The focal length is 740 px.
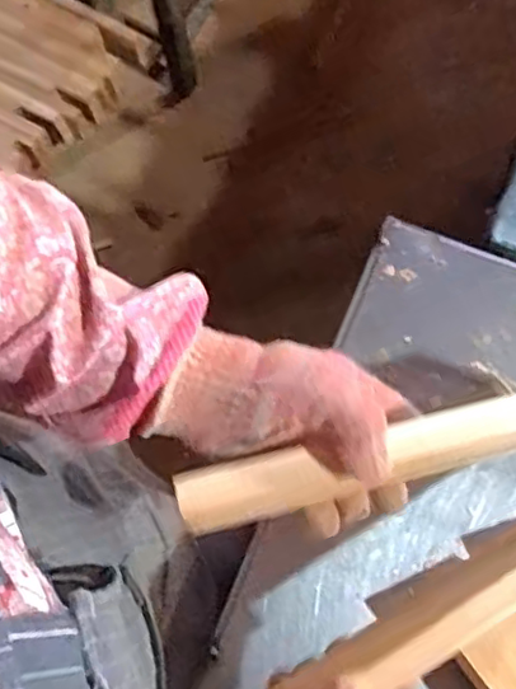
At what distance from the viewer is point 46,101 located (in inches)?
51.04

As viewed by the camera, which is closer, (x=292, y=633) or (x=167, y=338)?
(x=167, y=338)

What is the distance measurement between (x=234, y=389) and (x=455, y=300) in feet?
0.984

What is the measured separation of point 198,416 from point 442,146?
1149 millimetres

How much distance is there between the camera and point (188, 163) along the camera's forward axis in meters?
1.510

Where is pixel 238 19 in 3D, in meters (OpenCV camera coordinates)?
(-0.036, -0.659, 1.619)

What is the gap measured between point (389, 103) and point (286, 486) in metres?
1.269

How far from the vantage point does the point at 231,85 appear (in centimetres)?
150.8

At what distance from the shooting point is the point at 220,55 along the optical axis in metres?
1.570

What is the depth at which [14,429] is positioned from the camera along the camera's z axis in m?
0.447

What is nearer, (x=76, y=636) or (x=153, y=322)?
(x=76, y=636)

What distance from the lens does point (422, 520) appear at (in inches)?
21.57

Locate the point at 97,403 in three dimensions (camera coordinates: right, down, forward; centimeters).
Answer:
(-7.8, 3.0, 36.6)

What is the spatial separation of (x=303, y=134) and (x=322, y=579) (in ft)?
3.741

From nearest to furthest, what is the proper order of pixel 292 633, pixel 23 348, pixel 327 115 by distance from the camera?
pixel 23 348
pixel 292 633
pixel 327 115

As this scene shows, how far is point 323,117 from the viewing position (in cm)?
152.8

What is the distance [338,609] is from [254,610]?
6.4 cm

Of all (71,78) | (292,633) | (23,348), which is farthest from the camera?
(71,78)

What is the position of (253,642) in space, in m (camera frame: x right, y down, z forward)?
(-0.003, 0.222, 0.525)

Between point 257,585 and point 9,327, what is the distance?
0.302 meters

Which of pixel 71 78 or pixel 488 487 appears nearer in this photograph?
pixel 488 487

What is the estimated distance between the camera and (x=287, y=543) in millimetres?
557

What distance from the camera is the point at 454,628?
0.358m
